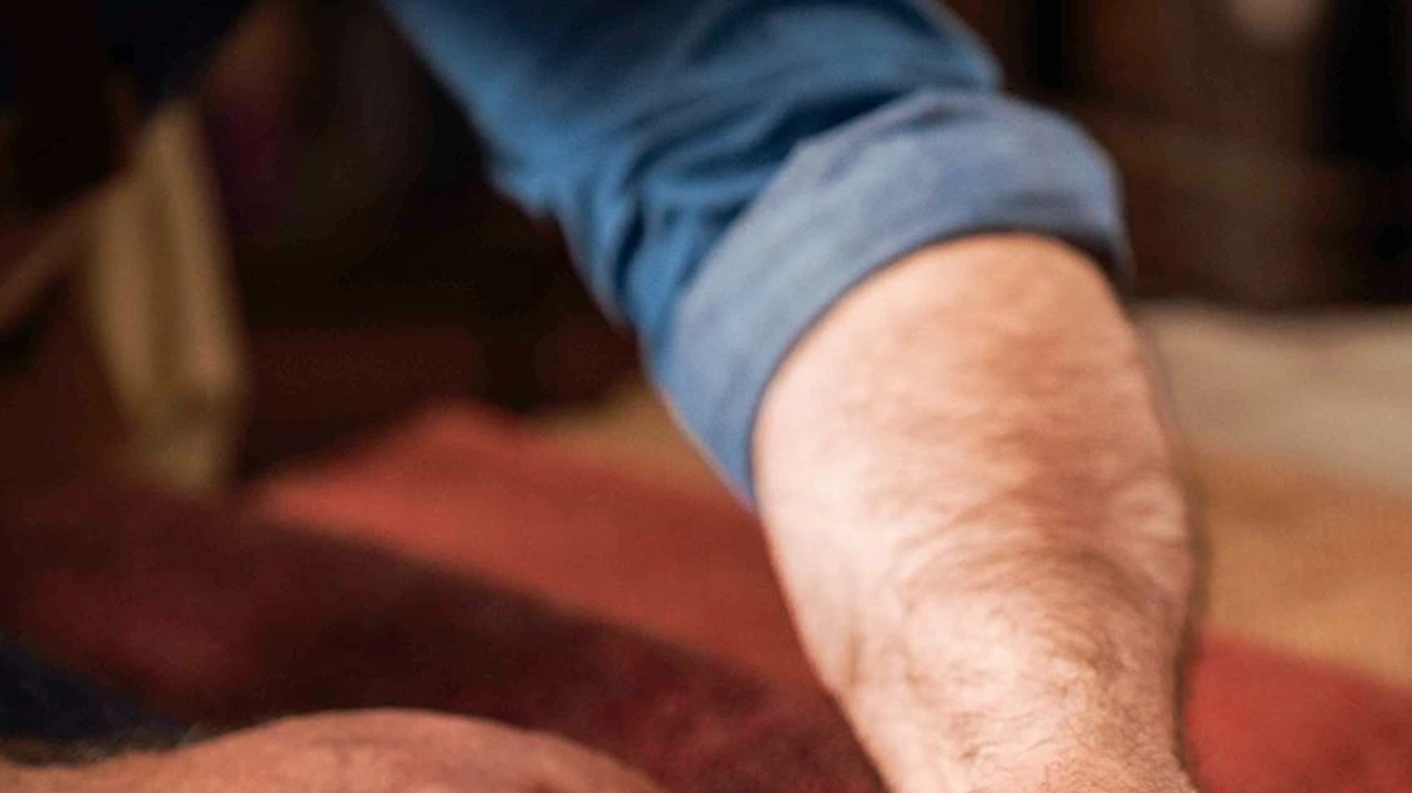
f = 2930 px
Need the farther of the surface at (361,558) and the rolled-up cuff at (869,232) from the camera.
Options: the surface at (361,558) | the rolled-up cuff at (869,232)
the surface at (361,558)
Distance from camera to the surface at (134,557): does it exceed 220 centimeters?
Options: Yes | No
No
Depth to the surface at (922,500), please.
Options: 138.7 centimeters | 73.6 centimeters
73.6 centimeters
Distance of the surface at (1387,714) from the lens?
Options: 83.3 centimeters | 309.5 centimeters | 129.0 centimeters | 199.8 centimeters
83.3 centimeters
